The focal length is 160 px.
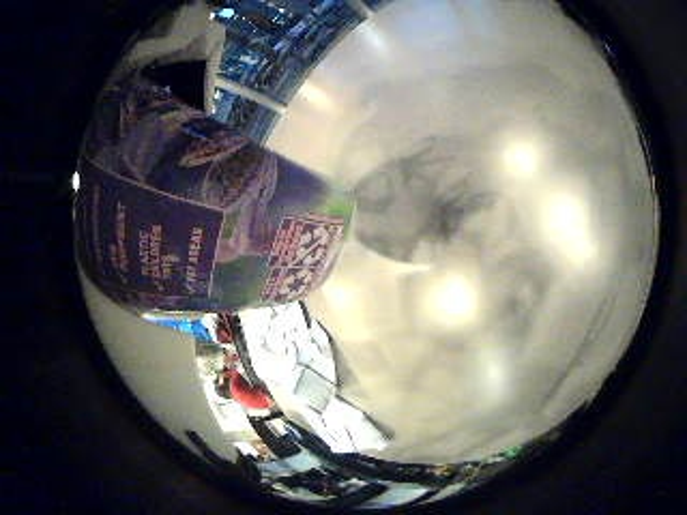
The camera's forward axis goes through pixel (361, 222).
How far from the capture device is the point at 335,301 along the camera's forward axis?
0.193 meters

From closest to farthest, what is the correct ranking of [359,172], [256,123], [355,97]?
1. [359,172]
2. [355,97]
3. [256,123]

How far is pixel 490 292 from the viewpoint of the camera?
99mm

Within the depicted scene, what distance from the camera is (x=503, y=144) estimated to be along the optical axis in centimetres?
10.3

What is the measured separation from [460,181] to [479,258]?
66 millimetres

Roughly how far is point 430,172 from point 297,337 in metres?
0.296

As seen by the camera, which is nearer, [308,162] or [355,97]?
[355,97]

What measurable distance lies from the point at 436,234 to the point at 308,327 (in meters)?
0.235

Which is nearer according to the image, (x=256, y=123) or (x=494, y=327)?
(x=494, y=327)

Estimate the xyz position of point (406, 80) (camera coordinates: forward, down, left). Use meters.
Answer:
(0.167, -0.174, -0.054)

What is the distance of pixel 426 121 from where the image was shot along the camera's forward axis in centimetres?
14.8

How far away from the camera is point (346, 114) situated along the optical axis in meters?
0.226

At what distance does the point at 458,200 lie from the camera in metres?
0.125

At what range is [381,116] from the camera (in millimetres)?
185

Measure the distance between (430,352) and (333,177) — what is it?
0.782ft

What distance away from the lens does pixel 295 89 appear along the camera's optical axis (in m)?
1.596

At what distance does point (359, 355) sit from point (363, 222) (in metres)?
0.169

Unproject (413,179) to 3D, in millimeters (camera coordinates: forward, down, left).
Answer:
(152, -35, -47)

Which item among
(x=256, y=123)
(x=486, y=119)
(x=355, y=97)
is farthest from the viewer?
(x=256, y=123)

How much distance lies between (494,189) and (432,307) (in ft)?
0.372

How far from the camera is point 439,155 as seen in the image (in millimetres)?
138

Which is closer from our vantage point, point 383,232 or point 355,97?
point 383,232

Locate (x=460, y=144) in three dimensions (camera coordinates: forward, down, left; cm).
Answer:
(12.6, -6.3, -8.6)
